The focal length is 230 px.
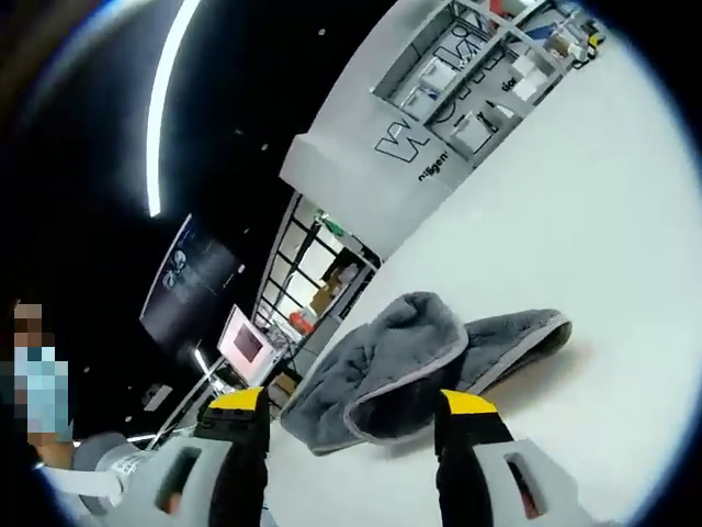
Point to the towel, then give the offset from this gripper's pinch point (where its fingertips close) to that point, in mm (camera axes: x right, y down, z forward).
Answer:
(406, 357), offset (43, 22, 93)

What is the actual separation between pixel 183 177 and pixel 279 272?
335.4 cm

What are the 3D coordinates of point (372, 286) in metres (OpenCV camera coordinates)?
(0.093, 0.024, 1.076)

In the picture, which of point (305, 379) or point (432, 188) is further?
point (432, 188)

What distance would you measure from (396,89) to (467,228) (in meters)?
2.67

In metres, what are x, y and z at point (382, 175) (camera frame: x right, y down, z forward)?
(0.386, -1.374, 2.764)

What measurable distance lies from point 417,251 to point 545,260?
57.8cm

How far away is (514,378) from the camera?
11.8cm

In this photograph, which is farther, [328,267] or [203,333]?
[328,267]

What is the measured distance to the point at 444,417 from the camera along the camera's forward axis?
0.08 meters

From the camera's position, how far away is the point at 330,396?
30.3cm

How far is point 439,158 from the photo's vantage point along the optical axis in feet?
7.80

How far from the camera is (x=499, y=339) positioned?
129mm

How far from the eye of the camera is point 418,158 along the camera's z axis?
2.50 meters

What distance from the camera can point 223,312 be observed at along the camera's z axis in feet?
2.70

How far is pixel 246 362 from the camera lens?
2.834 feet

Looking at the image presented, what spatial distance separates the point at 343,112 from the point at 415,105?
122.3cm

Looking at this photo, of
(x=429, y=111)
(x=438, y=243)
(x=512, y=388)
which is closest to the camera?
(x=512, y=388)
